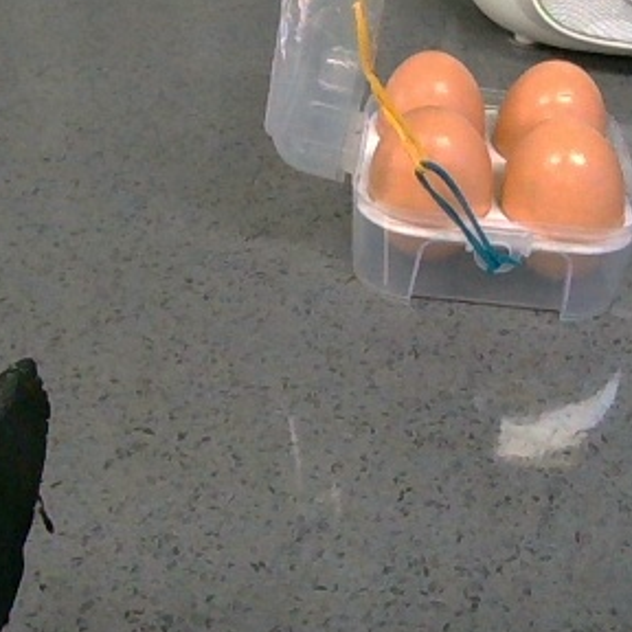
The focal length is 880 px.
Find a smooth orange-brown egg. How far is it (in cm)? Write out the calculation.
Location: (551, 88)
Endpoints: (499, 115), (599, 90)
Size in the image = √((599 - 499)² + (115 - 90)²) = 103 px
Actual size ≈ 3.8 cm
Distance = focal length × actual size / size in the image = 880 × 3.8 / 103 = 32.5 cm
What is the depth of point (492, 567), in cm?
22.2
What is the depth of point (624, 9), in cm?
45.6
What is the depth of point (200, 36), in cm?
51.4
